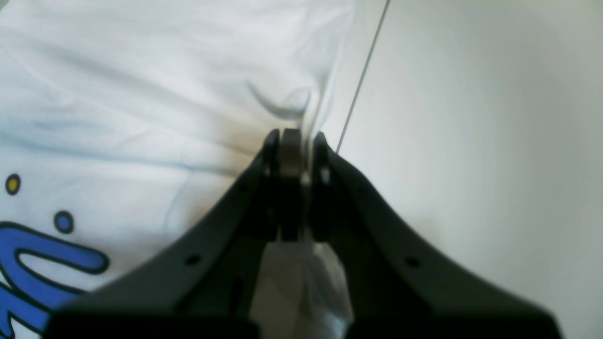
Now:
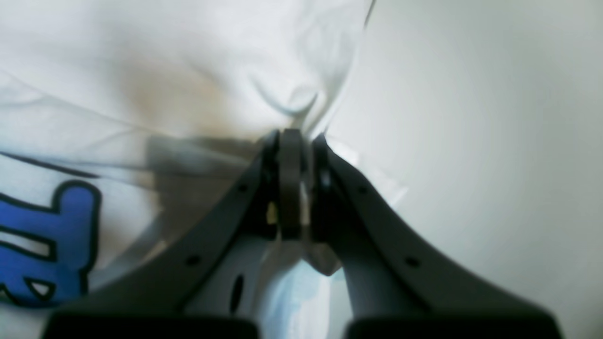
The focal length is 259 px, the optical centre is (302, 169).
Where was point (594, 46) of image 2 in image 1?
[591, 204]
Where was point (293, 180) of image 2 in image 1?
moved
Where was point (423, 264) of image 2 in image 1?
on the gripper
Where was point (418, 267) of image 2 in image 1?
on the gripper
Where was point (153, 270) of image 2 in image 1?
on the gripper
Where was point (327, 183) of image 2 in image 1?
on the gripper
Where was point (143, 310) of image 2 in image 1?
on the gripper
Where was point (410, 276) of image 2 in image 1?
on the gripper
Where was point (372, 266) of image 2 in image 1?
on the gripper
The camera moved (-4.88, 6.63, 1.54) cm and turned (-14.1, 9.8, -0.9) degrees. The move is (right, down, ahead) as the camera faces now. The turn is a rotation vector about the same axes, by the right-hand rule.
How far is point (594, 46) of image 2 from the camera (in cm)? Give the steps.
In image 1: (591, 204)
Lens distortion: too large to triangulate
Depth ≈ 17.3 cm
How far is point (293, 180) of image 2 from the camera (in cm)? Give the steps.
In image 1: it moved, so can't triangulate
Depth ≈ 9.0 cm
